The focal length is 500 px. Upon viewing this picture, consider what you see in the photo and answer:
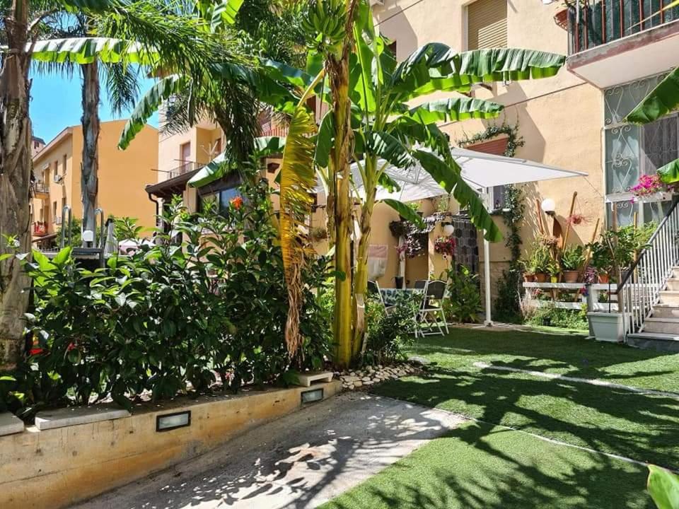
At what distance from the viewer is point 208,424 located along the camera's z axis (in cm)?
420

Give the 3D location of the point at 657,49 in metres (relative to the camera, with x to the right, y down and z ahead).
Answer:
(5.92, -3.82, 9.38)

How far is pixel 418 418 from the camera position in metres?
4.47

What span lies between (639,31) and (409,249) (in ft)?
23.8

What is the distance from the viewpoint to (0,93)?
3846 millimetres

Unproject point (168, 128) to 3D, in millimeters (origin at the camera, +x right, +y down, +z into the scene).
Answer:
(-6191, -4576, 18250)

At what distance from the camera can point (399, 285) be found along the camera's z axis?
14805 millimetres

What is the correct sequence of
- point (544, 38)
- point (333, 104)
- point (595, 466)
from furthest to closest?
point (544, 38) > point (333, 104) > point (595, 466)

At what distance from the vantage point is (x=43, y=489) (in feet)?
11.1

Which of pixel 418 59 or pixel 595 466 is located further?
pixel 418 59

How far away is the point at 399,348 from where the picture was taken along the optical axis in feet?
21.0

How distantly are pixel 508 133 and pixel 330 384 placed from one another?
10.0m

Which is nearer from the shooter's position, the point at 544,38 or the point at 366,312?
the point at 366,312

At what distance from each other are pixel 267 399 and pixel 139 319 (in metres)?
1.45

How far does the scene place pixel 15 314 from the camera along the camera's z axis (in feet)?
12.4

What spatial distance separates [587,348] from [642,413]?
3.50m

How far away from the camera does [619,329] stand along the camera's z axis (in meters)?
7.93

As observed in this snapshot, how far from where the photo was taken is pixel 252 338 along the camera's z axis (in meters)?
4.72

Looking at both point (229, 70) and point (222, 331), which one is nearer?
point (222, 331)

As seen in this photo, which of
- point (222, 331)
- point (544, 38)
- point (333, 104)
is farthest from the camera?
point (544, 38)

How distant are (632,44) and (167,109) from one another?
14785 millimetres

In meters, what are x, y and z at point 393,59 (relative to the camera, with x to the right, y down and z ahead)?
(0.74, -2.67, 6.88)

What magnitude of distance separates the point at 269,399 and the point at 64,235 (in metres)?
4.51
